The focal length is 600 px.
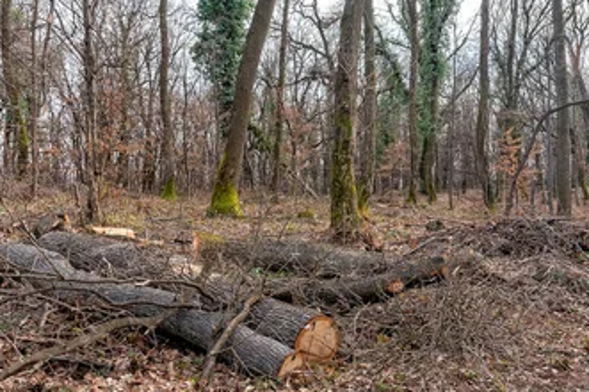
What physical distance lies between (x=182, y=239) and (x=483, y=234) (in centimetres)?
427

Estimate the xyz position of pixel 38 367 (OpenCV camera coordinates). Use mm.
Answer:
(-1727, 1158, 4434)

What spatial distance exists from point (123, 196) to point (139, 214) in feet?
11.6

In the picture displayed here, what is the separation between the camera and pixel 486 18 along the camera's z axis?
61.6ft

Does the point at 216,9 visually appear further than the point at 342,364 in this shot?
Yes

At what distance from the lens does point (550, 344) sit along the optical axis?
18.4 ft

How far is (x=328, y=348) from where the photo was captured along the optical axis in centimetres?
491

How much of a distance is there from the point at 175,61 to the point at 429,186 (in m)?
13.7

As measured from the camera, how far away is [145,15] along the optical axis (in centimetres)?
2074

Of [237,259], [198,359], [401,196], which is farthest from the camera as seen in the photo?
[401,196]

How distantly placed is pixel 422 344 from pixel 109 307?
8.44 feet

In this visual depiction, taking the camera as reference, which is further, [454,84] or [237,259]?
[454,84]

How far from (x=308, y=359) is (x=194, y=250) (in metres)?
2.87

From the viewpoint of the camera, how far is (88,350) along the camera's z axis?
15.8 feet

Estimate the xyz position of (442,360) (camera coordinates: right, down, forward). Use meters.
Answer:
(1.23, 1.35, 4.95)

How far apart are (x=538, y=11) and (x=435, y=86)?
556 cm

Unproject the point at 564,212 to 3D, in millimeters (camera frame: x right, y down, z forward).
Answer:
(5787, 370, 12325)

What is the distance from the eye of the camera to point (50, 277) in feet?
15.1

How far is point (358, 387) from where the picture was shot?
4563mm

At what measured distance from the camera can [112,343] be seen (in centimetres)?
506

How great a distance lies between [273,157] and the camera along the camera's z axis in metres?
20.5

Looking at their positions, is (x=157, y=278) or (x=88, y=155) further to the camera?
(x=88, y=155)

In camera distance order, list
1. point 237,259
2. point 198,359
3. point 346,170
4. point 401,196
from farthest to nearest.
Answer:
point 401,196 → point 346,170 → point 237,259 → point 198,359
